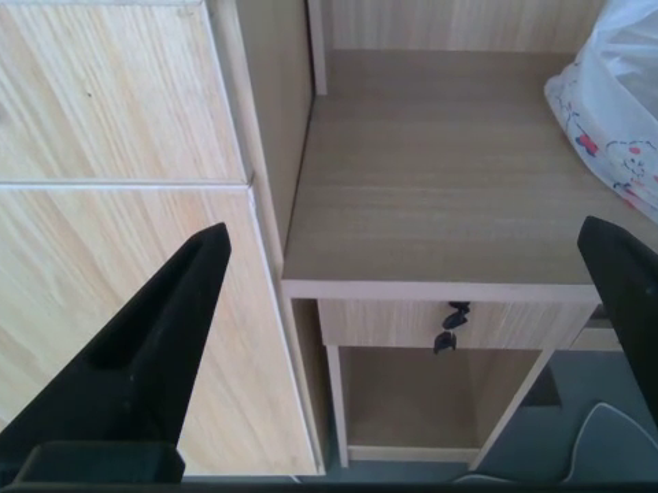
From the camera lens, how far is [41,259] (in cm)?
45.0

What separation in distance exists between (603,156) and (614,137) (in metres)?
0.026

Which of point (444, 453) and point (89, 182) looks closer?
point (89, 182)

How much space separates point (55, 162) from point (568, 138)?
21.82 inches

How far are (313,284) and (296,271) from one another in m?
0.020

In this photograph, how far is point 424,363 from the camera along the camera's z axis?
0.968 meters

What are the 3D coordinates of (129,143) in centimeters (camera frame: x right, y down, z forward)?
(-14.2, -7.4, 33.3)

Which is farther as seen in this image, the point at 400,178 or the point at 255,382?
the point at 255,382

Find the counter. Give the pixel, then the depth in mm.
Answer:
[429, 178], 517 mm

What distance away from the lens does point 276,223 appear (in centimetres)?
40.7

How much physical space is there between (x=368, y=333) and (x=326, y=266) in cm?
12.4

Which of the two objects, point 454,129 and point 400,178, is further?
point 454,129

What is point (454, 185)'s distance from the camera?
50.8 cm

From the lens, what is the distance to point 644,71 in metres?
0.598

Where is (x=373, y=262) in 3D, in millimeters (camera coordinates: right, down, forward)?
(43, 16, 441)

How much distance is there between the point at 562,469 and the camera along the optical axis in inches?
37.21

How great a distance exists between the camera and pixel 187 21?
26.2 centimetres

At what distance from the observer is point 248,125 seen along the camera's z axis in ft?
1.076
